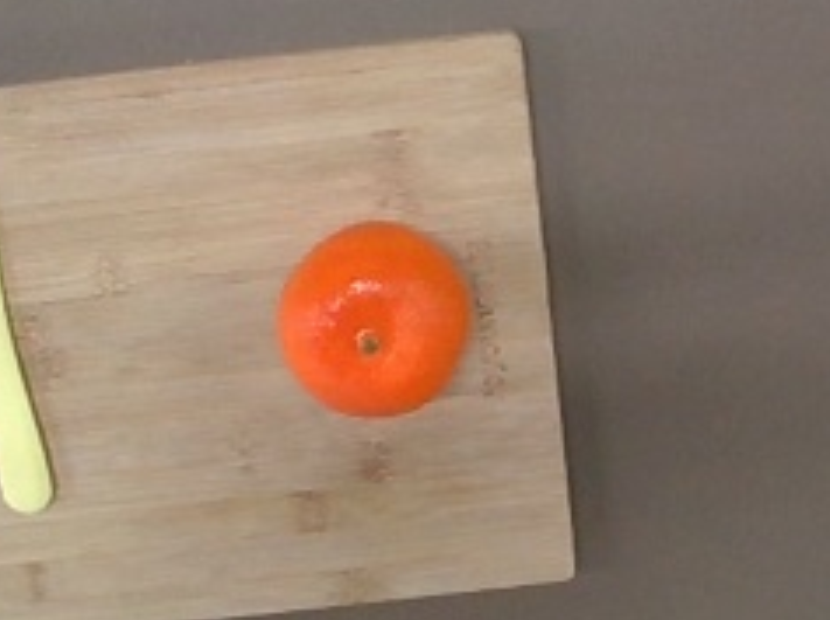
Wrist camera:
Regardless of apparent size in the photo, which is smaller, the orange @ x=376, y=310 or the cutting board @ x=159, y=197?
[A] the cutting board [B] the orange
[B] the orange
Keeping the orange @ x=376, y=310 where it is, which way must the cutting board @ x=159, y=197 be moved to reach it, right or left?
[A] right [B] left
[A] right
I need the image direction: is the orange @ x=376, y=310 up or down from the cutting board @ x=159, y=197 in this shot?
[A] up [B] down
[B] down
